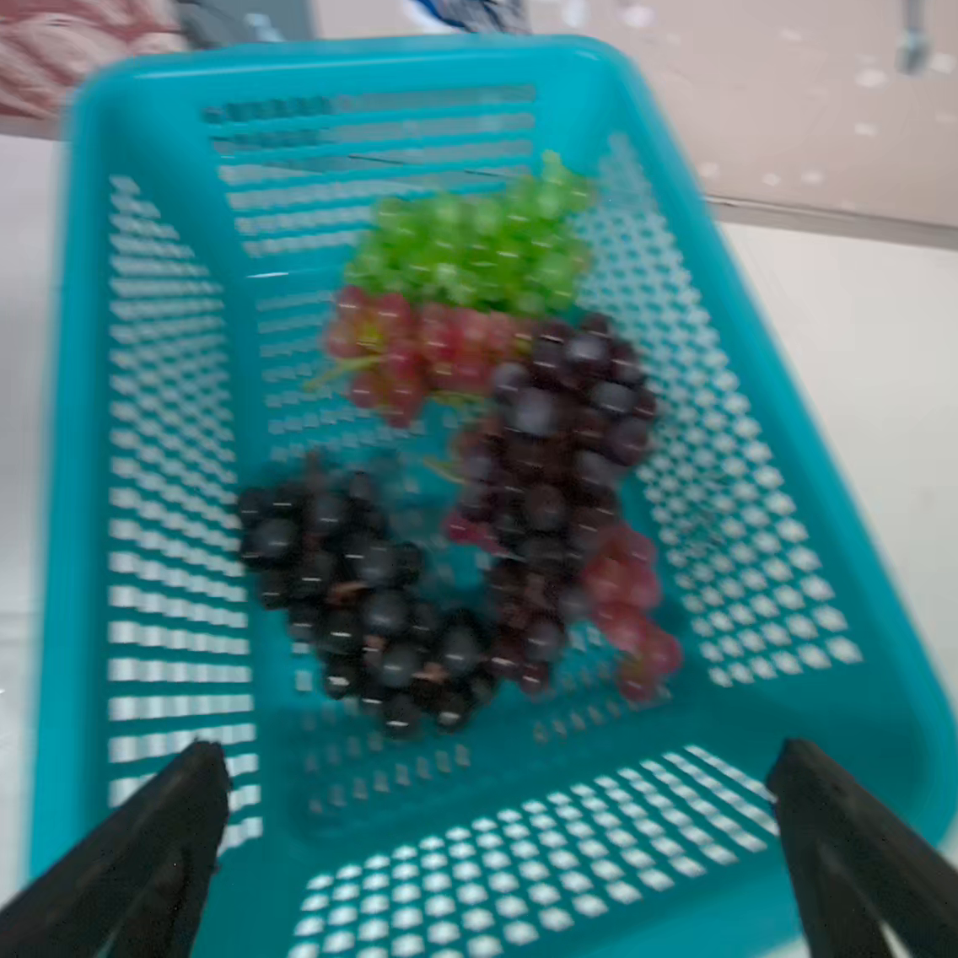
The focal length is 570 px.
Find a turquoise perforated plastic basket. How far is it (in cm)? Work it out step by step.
Position in the image: (67, 470)
Opposite edges: (46, 497), (850, 497)
Apparent size = 850 − 46 = 804 px
Physical size ≈ 26.9 cm
Distance from the camera = focal length × physical size / apparent size = 570 × 26.9 / 804 = 19.1 cm
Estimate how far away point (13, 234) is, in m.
0.331
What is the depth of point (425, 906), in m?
0.186
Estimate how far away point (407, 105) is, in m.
0.294
